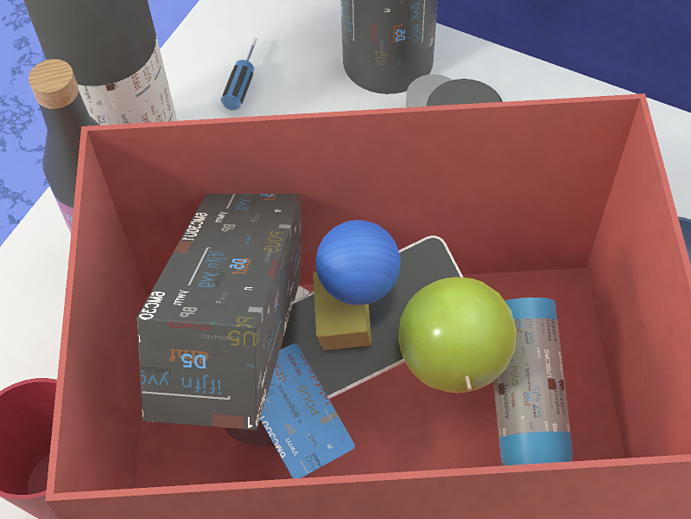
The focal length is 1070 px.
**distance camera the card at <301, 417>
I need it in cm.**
74.5

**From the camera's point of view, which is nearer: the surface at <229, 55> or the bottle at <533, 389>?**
bottle at <533, 389>

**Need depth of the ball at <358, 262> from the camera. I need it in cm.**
68.9

